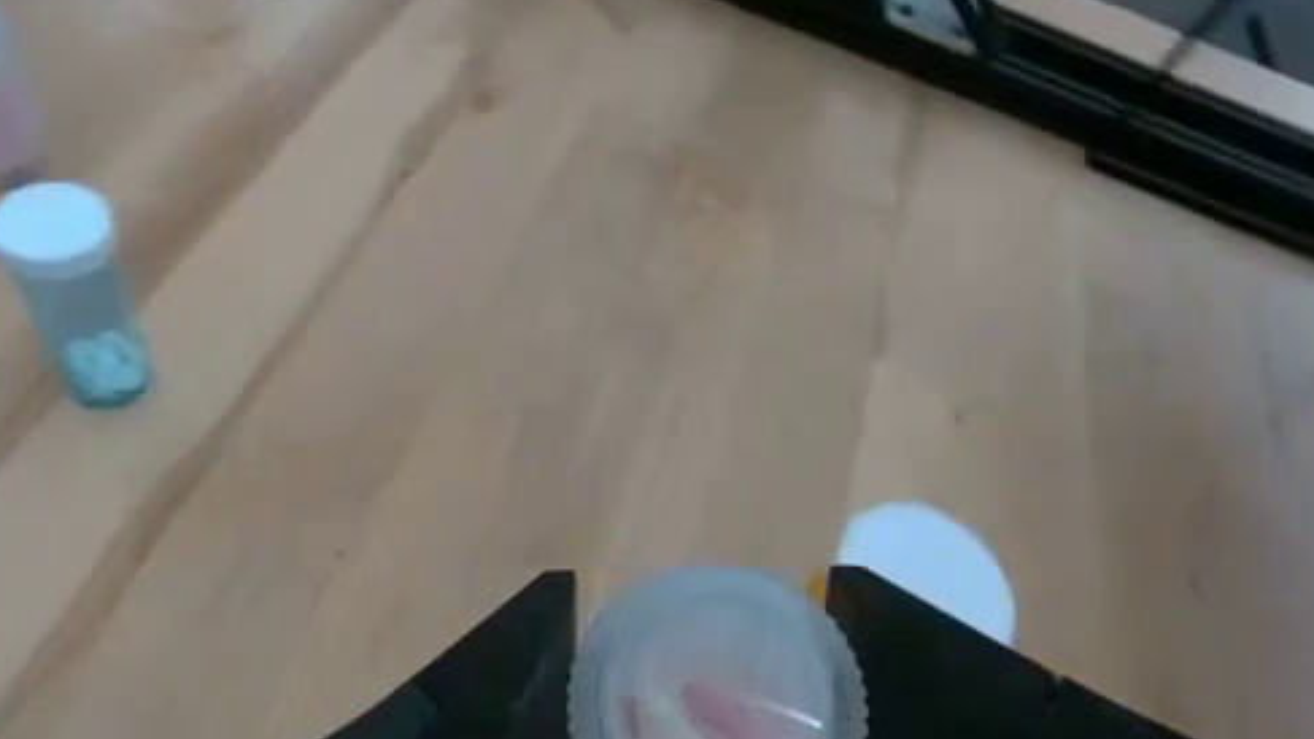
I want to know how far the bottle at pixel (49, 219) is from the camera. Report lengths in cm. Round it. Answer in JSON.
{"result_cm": 20}
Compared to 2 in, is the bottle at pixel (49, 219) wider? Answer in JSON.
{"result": false}
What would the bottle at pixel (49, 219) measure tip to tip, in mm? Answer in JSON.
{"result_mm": 64}
